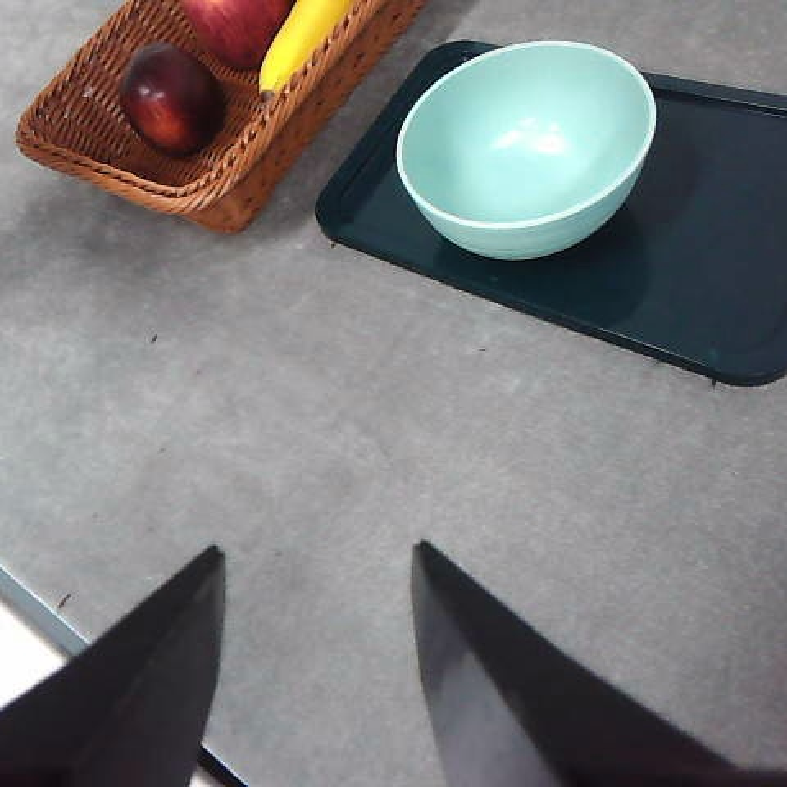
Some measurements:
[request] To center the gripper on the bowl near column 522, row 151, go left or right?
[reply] Right.
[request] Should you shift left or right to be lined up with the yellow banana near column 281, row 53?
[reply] Left.
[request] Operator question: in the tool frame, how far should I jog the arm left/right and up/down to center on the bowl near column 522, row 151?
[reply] Right 11.4 centimeters; up 4.8 centimeters.
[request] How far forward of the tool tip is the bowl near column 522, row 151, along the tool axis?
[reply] Approximately 32.4 centimeters.
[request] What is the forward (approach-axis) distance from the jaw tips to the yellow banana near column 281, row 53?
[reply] Approximately 39.5 centimeters.
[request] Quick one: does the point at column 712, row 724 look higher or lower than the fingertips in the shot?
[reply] Lower.
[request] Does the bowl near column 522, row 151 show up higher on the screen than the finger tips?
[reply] Yes.
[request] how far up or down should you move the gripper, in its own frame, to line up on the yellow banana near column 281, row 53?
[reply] Up 10.1 centimeters.
